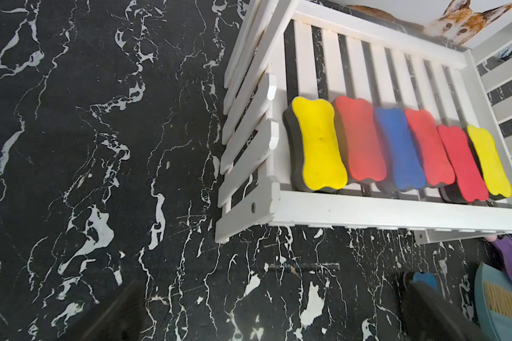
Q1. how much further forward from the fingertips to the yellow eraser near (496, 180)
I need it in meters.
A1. 0.162 meters.

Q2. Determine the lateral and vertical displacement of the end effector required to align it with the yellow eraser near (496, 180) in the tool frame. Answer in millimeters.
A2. 217 millimeters right, 68 millimeters down.

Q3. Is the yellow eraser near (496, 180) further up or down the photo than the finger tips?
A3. Up.

